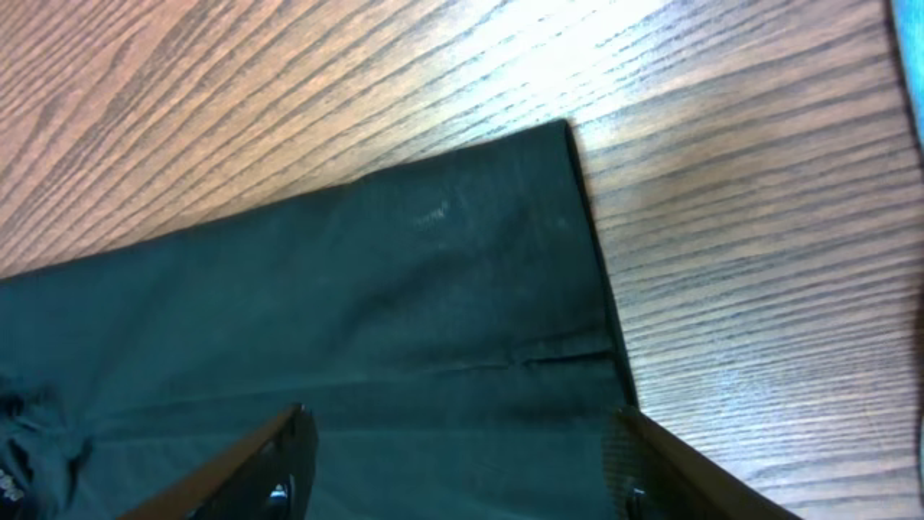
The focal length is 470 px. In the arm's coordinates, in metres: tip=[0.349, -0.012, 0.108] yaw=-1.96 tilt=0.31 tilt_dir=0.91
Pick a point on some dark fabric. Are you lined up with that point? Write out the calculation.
Dark fabric: pixel (393, 301)
Where the gripper would land: (538, 254)
Offset right in the image ≈ -0.068 m
Offset up in the image ≈ -0.032 m
Image right, in the arm's axes = (cos(yaw), sin(yaw)) = (cos(-1.96), sin(-1.96)) = (-0.379, -0.925)
Image up, in the arm's axes = (-sin(yaw), cos(yaw)) = (0.925, -0.379)
Move = offset right × image right + offset up × image up = -0.068 × (-0.379, -0.925) + (-0.032) × (0.925, -0.379) = (-0.004, 0.075) m
Target = tip + move = (0.349, -0.012) + (-0.004, 0.075) = (0.345, 0.063) m
Distance to move = √((-0.004)² + 0.075²) = 0.075 m
Lined up (within 0.02 m)? 0.075 ≥ 0.02, so no
